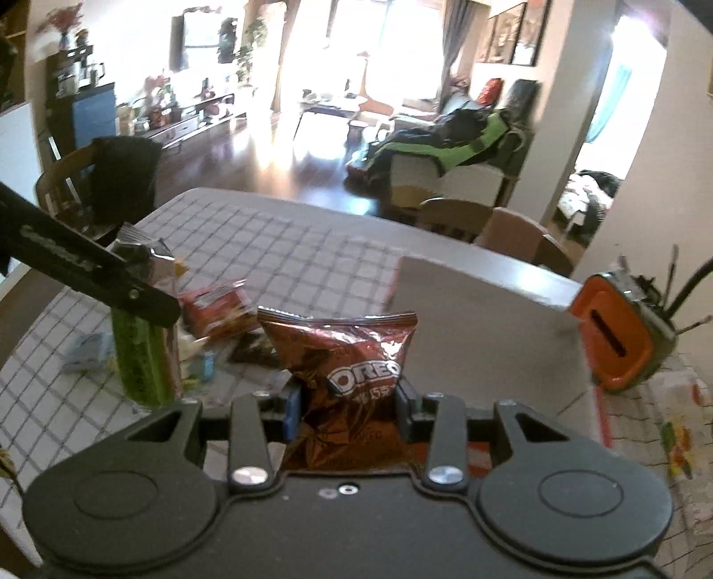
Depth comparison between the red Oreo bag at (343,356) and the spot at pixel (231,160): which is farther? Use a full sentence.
Of the red Oreo bag at (343,356) and the spot at pixel (231,160), the more distant from the viewpoint is the spot at pixel (231,160).
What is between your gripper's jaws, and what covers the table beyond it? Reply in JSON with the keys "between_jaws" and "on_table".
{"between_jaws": "shiny reddish-brown snack bag", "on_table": "white cloth with a dark grid pattern"}
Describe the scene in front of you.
My gripper is holding a shiny snack bag over a table with a checked cloth, where several other packages and an open white box are lying. Another dark arm reaches in from the left, near a green package. Behind the table are chairs and a bright living room with a sofa and large windows.
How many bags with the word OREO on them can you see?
I can see one bag with the word OREO on it.
